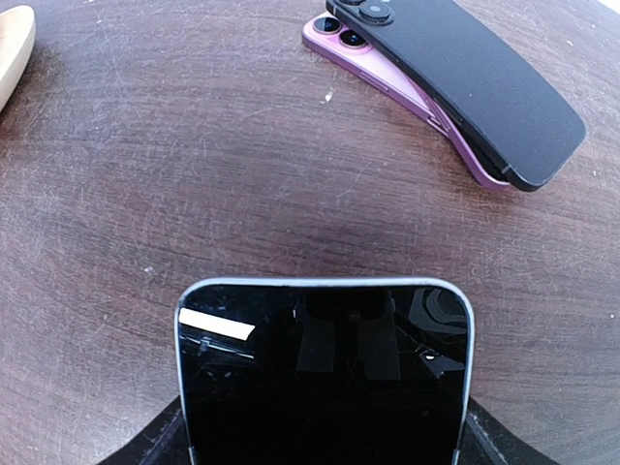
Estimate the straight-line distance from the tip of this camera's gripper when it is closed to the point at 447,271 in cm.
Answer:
7.1

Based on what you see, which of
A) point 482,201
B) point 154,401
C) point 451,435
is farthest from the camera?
point 482,201

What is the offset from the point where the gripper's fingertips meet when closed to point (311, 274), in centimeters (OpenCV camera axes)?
(-0.3, -3.8, 3.0)

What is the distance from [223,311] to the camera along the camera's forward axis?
0.081 metres

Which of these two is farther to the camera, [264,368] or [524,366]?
[524,366]

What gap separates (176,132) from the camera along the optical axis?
0.143 meters

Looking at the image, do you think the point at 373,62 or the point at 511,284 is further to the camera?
the point at 373,62

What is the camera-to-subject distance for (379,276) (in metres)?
0.122

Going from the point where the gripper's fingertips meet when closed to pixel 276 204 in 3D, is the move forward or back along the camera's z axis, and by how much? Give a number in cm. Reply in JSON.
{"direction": "forward", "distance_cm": 3.9}

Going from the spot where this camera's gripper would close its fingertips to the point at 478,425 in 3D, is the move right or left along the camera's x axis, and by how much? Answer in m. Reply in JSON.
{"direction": "right", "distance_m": 0.038}

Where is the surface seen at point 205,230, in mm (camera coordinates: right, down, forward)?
(-44, 0, 127)

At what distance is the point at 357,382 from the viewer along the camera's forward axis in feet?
0.252

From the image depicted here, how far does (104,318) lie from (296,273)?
3.30 inches

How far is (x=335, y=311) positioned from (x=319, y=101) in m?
0.107

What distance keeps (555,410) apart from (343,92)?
0.179 metres

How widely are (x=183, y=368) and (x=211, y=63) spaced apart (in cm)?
15.2

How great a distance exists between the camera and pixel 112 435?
0.322ft

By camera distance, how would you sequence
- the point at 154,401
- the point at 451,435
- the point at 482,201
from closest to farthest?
the point at 451,435 < the point at 154,401 < the point at 482,201

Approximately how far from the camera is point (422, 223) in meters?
0.129

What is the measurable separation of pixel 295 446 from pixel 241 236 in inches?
3.11

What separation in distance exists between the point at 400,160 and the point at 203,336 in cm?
10.6

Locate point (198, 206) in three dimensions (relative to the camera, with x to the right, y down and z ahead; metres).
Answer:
(-0.048, -0.010, 0.130)

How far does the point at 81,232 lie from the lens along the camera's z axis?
12.6 cm

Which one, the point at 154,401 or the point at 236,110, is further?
the point at 236,110

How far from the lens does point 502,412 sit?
4.08 inches

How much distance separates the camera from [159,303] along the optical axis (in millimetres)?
117

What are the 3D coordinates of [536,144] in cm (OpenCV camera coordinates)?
(9.7, -3.7, 11.8)
